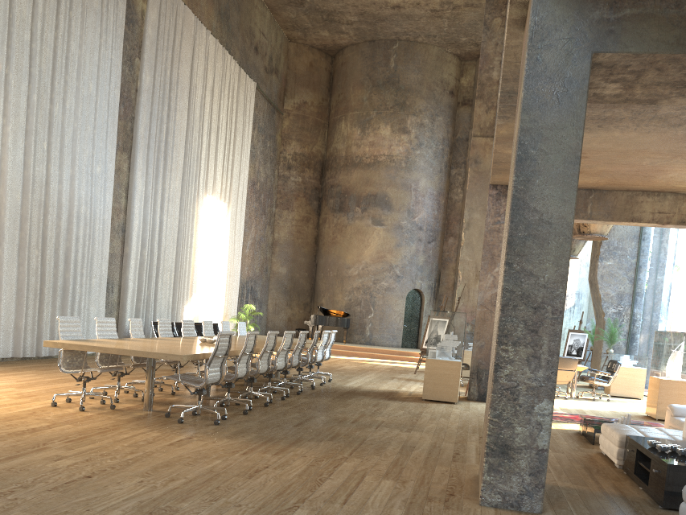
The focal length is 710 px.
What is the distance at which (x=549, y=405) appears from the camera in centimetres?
500

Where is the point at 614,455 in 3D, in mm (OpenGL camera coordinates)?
(2797, -2023, -7135)

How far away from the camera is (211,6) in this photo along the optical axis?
20.7 m

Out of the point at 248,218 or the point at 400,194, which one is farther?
the point at 400,194

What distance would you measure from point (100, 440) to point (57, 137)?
8.71m

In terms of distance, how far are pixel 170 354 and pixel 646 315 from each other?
41.9 m

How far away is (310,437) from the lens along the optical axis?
7257 mm

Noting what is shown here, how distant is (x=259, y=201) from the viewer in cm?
2583

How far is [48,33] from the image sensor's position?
13032 mm

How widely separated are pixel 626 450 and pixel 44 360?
10.4 metres

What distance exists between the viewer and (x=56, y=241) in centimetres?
1335

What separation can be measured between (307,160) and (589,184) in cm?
1746

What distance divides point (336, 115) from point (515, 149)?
2371 cm

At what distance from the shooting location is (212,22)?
2084 centimetres

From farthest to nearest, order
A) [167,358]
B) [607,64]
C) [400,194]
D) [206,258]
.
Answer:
[400,194]
[206,258]
[167,358]
[607,64]

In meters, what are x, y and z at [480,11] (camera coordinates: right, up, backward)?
(4.45, 7.87, -24.54)

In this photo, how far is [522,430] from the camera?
501cm

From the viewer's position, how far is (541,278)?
5102mm

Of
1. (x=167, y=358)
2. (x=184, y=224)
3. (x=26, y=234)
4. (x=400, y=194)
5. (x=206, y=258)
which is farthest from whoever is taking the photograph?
(x=400, y=194)

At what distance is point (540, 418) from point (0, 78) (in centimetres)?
1046

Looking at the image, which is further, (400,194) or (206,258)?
(400,194)

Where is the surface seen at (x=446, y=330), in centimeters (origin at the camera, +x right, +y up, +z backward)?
(813, -569, -5534)

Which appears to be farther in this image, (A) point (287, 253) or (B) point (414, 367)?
(A) point (287, 253)
